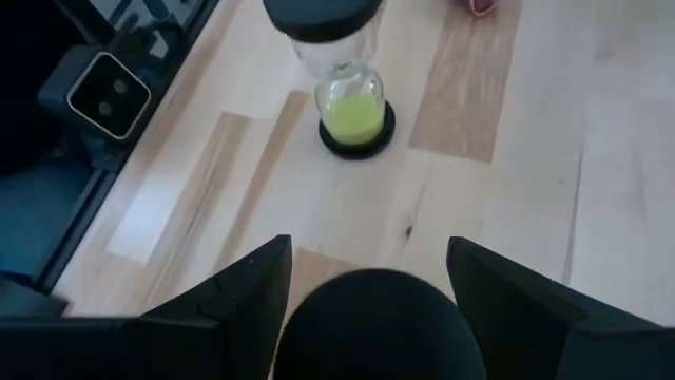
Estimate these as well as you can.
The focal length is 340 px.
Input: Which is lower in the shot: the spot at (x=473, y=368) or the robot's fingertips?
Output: The spot at (x=473, y=368).
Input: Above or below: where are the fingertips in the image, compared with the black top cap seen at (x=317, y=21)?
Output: Below.
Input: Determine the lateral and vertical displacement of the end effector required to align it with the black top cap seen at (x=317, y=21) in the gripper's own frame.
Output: Left 1.7 centimeters, up 6.9 centimeters.
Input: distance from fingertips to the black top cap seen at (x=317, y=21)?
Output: 7.8 centimeters.
